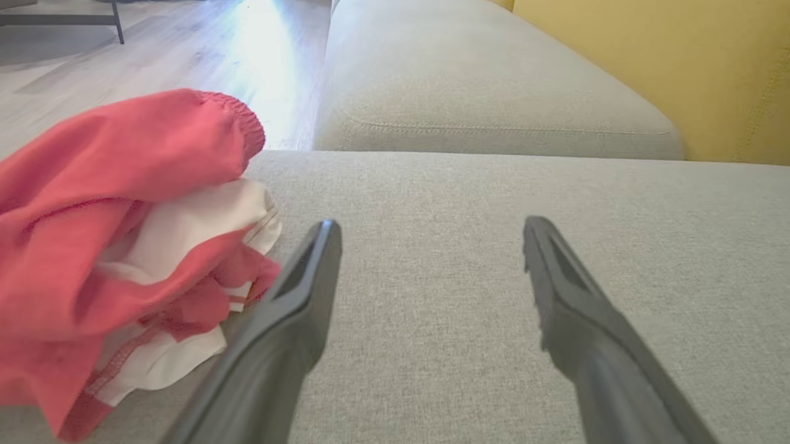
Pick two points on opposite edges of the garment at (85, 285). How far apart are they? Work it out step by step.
Real size ≈ 11.6 cm
Opposite edges: (7, 159), (149, 387)
Size in pixels = √((149 - 7)² + (387 - 159)²) = 269 px
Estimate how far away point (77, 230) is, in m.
0.16
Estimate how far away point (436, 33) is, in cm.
97.0
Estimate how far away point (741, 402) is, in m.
0.23
